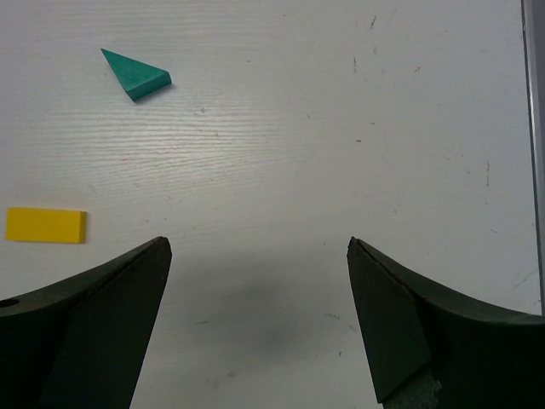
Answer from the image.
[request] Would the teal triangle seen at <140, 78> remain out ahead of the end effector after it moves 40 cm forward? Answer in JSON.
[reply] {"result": false}
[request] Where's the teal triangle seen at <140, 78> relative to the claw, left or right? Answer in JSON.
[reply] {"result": "left"}
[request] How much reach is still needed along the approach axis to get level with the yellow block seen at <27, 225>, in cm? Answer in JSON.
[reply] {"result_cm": 6.2}
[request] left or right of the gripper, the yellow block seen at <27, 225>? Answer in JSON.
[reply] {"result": "left"}
